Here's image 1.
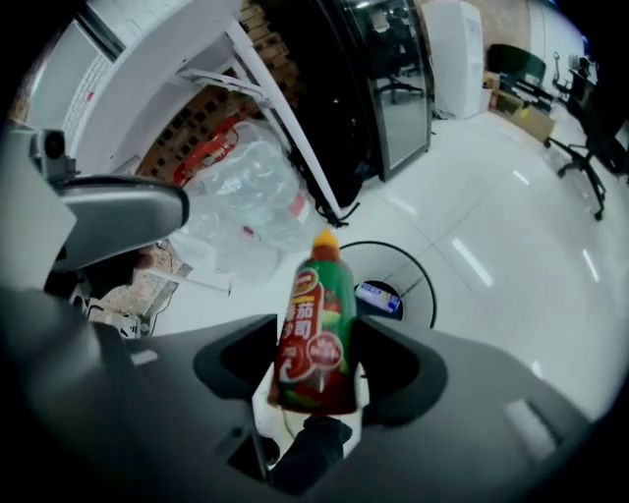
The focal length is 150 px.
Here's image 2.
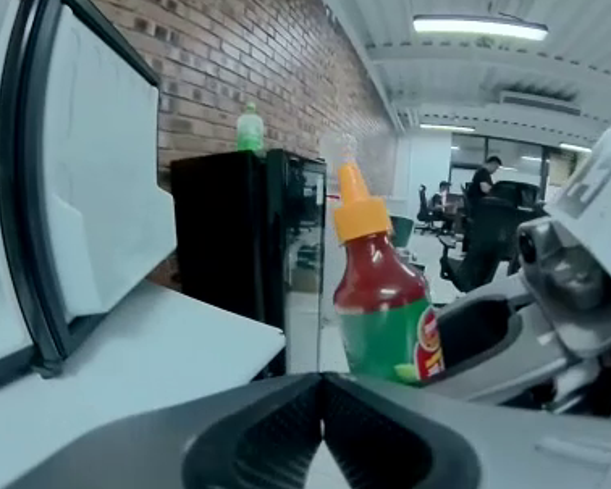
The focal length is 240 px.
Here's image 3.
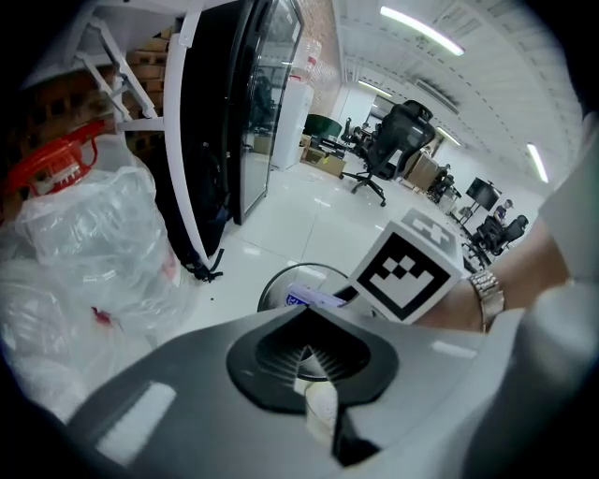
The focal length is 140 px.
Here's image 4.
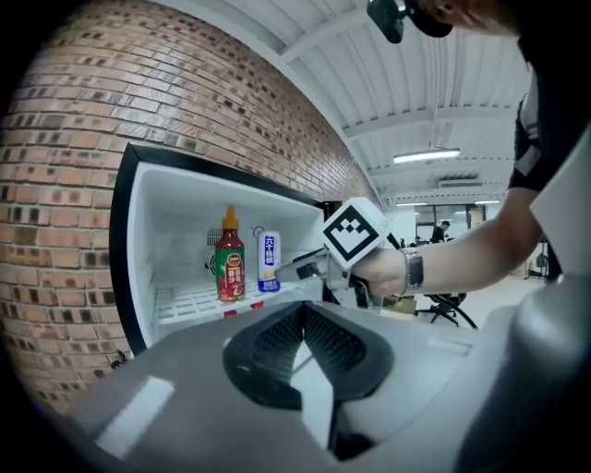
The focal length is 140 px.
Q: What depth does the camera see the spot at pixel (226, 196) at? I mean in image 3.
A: About 53.8 centimeters
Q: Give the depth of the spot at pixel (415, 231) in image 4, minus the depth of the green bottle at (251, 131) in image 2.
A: 375.6 centimeters
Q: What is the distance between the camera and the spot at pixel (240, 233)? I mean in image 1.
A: About 48.4 centimeters
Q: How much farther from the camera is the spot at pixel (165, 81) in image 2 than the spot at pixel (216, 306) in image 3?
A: 24.7 centimeters
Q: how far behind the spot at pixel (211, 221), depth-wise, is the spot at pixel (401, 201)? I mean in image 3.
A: About 151.8 centimeters
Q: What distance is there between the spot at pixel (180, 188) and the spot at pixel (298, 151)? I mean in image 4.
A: About 94.3 centimeters
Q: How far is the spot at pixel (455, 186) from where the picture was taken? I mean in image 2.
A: About 511.6 centimeters
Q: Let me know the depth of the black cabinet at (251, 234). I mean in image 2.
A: About 63.7 centimeters
